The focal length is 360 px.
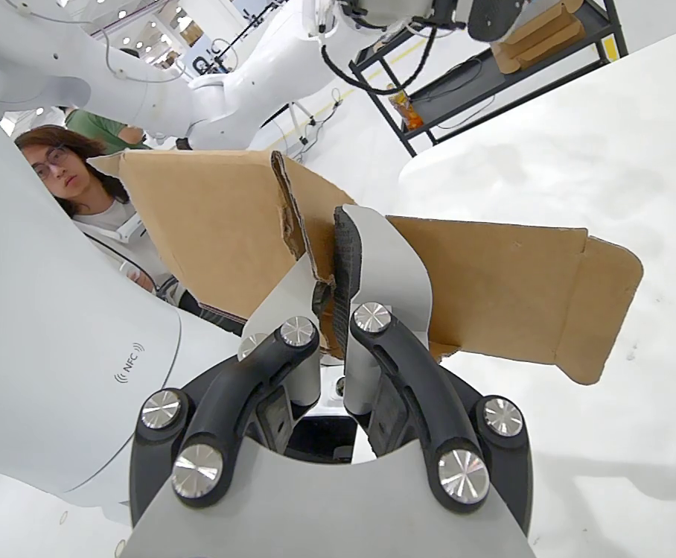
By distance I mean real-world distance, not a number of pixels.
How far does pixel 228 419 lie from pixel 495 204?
415 mm

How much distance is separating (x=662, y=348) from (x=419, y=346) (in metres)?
0.27

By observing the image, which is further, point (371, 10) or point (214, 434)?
point (371, 10)

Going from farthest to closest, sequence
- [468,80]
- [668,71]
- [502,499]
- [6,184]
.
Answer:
[468,80] > [668,71] > [6,184] > [502,499]

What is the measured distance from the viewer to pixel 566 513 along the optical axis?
235 mm

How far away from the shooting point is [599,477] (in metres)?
0.23

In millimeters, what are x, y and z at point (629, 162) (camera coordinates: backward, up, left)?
(-321, 113, -292)

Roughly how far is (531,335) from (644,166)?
1.009ft

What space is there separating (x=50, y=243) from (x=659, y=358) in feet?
1.59

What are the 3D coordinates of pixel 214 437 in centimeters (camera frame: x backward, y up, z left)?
(-6.7, -2.7, 2.2)

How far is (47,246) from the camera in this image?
0.30m

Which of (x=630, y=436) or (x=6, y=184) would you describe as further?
(x=6, y=184)

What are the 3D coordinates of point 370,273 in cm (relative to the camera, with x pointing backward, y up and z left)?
(-9.9, 0.2, -0.8)

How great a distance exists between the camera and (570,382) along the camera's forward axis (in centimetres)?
27.2

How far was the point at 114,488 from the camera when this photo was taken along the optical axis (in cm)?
35.3

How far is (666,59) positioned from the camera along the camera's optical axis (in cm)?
34.4

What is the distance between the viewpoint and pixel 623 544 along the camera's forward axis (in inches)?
8.15

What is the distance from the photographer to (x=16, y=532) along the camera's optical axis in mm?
1967

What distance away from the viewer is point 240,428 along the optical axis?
0.230 ft

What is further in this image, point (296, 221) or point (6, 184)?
point (6, 184)

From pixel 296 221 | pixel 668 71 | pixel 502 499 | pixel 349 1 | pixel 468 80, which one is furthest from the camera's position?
pixel 468 80

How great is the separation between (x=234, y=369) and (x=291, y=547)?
0.113ft

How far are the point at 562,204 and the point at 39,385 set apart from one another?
0.50 m
